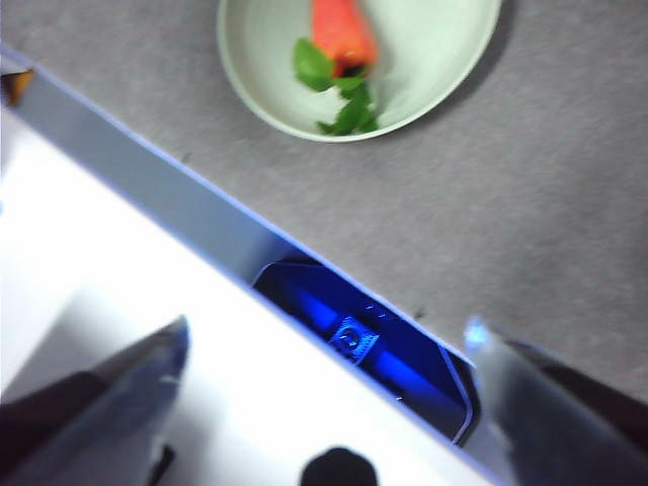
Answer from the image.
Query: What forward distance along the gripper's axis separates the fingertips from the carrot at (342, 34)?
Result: 0.220 metres
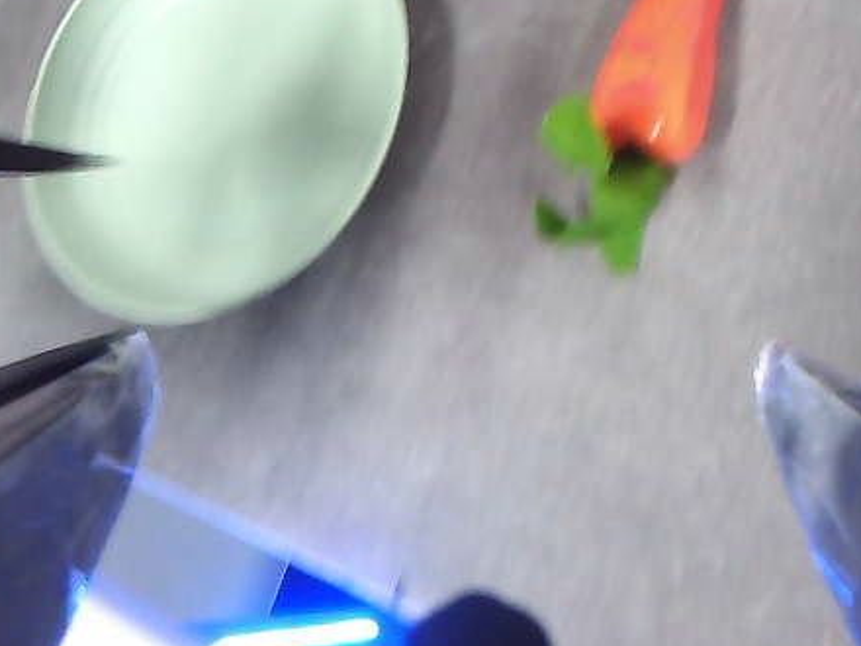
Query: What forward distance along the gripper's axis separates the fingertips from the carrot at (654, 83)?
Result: 0.184 metres
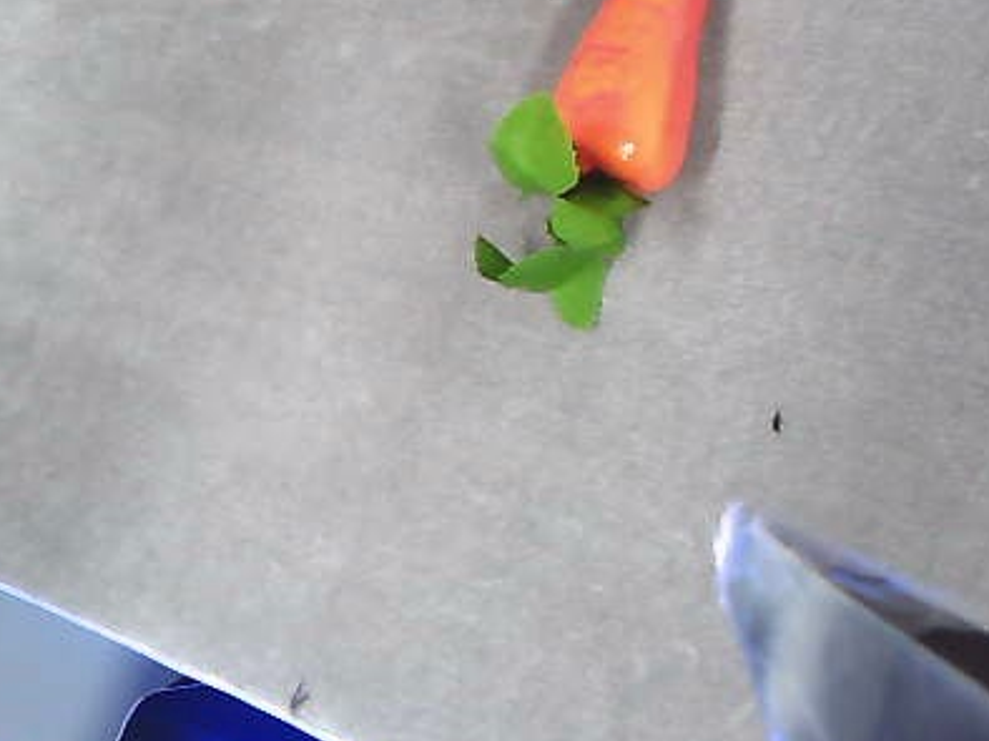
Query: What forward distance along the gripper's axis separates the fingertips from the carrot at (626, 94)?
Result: 0.215 metres
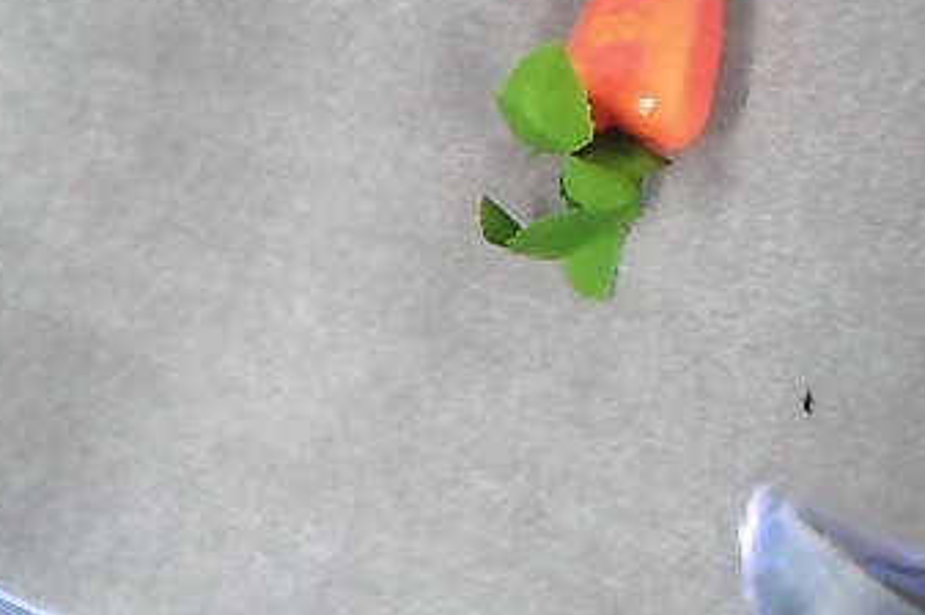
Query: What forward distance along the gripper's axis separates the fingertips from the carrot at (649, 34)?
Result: 0.217 metres
